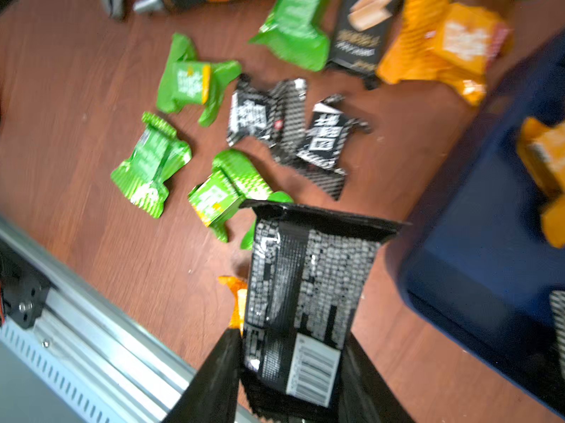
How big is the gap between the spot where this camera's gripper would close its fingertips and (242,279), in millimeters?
148

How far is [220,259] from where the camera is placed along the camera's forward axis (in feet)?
0.792

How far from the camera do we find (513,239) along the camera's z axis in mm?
173

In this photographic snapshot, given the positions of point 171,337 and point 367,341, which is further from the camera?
point 171,337

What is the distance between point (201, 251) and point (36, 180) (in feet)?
0.775

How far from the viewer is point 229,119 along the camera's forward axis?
0.229 metres

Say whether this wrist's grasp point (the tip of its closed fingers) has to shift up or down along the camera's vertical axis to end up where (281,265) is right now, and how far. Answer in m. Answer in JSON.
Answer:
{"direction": "up", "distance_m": 0.033}

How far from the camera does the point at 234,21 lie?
221 millimetres

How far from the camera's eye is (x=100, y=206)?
0.277 meters

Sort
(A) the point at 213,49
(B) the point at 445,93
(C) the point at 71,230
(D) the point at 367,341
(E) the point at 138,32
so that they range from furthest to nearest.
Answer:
1. (C) the point at 71,230
2. (E) the point at 138,32
3. (A) the point at 213,49
4. (D) the point at 367,341
5. (B) the point at 445,93

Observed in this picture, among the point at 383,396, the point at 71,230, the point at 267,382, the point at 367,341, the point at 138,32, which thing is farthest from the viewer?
the point at 71,230

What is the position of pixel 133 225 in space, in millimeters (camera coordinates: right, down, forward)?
(-163, 14, 267)

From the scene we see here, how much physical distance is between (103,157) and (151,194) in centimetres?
8.2

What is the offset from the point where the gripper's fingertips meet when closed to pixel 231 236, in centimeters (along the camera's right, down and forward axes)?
(-5.4, -2.7, 14.1)

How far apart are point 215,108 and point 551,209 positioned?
0.886ft

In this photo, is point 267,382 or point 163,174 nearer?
point 267,382

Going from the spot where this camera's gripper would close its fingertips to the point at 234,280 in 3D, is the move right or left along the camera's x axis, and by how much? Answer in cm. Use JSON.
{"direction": "left", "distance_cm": 4.9}

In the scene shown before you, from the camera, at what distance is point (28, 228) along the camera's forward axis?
0.310 meters

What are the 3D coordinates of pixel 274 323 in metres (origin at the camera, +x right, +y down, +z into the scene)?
(-0.003, 0.035, 0.081)

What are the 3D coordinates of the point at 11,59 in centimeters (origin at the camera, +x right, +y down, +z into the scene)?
(-33.1, -17.4, 29.9)

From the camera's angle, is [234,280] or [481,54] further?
[234,280]

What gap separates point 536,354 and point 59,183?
0.489m

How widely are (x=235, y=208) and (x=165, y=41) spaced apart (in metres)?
0.175

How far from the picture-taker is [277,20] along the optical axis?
0.644 feet

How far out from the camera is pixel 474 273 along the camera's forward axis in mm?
181

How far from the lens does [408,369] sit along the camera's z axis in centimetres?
20.1

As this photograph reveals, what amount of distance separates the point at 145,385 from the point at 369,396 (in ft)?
1.020
